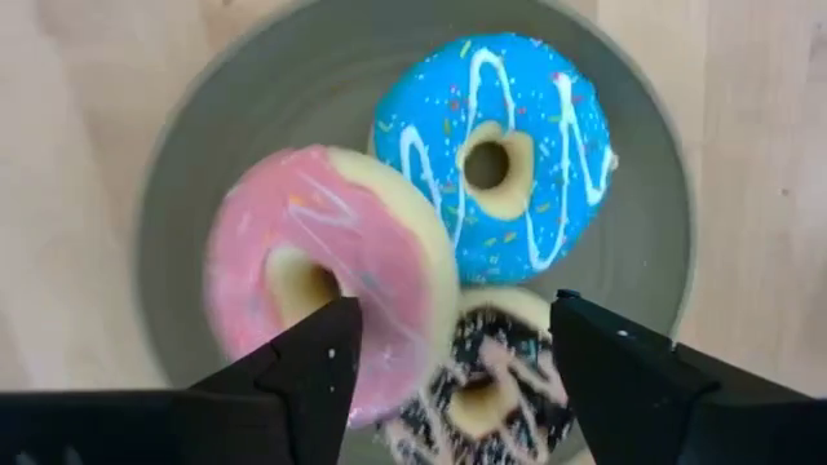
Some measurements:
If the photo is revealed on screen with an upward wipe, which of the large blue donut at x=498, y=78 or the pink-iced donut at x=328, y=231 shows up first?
The pink-iced donut
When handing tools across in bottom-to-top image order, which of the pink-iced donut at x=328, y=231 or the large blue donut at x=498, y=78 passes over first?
The pink-iced donut
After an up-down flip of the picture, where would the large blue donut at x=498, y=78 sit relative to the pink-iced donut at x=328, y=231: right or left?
Right
